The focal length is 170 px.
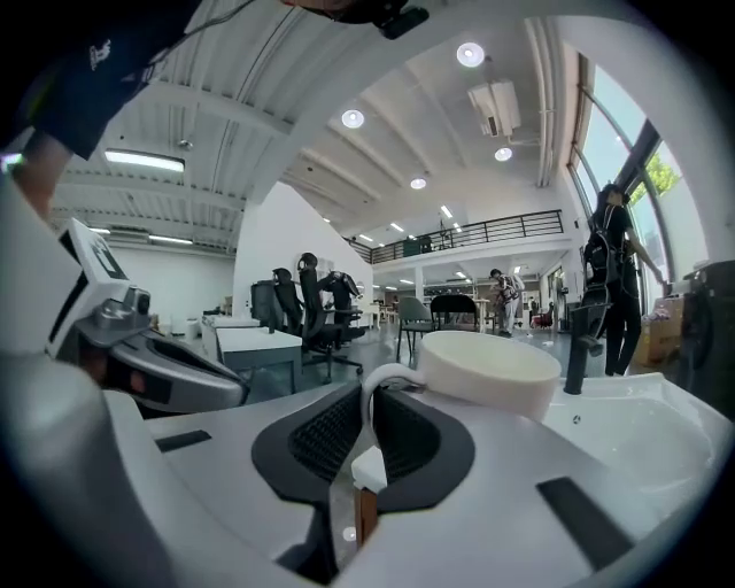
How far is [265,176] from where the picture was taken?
1833 mm

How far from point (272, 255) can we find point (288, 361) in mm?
2674

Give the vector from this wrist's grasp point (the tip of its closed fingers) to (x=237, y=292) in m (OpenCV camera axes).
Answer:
(-1.954, -0.120, 2.102)

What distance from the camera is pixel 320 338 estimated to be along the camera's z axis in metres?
1.43

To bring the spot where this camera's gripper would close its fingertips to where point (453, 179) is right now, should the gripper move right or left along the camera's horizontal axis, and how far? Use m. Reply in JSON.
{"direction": "right", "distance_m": 3.022}

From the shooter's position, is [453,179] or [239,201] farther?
[453,179]

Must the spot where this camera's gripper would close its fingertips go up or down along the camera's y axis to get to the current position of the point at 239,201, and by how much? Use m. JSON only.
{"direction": "up", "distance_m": 1.727}

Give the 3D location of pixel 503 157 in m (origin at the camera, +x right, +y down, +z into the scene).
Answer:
(3.654, -3.785, 3.229)

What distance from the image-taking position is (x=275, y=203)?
2949mm

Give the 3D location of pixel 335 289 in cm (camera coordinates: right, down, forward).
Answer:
(-51.7, -10.5, 264.8)

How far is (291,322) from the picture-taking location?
1821mm

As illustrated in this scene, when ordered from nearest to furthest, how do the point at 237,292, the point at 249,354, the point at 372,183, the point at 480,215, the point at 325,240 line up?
the point at 249,354, the point at 237,292, the point at 325,240, the point at 480,215, the point at 372,183

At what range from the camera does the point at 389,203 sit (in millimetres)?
6864

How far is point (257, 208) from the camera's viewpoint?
247.5cm

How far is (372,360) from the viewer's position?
6.824 feet

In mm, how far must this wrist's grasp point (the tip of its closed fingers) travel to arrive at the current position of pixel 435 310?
1619

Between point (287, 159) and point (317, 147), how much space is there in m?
4.28

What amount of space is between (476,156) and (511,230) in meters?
2.63

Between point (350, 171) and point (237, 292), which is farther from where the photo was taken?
point (350, 171)

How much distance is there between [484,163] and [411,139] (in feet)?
8.57

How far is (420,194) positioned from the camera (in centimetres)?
603.6

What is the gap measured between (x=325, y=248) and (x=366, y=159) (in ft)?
12.20

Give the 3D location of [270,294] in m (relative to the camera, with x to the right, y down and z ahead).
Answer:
(-1.316, -0.029, 2.125)

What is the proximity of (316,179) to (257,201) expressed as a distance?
437.5 centimetres

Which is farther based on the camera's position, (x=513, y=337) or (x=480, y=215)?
(x=480, y=215)

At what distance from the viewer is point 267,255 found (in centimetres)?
275.4

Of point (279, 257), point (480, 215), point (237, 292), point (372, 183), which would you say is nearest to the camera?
point (237, 292)
